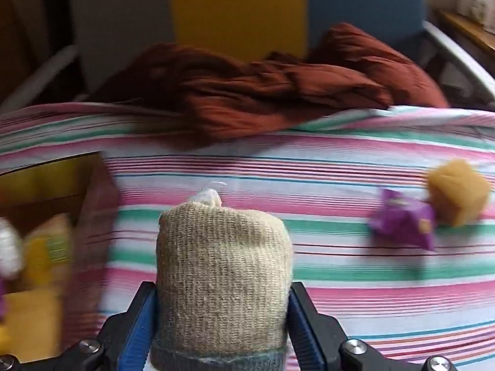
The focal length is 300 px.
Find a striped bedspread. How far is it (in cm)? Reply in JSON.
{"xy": [423, 306], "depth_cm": 19.2}
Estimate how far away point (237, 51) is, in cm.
84.8
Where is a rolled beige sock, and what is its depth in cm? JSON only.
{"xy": [223, 282], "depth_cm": 10.3}
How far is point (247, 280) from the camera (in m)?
0.102
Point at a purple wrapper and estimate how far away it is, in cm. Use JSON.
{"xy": [403, 226], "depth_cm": 22.5}
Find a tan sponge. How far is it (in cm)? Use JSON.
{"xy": [457, 192], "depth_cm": 22.5}
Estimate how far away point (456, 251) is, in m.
0.216
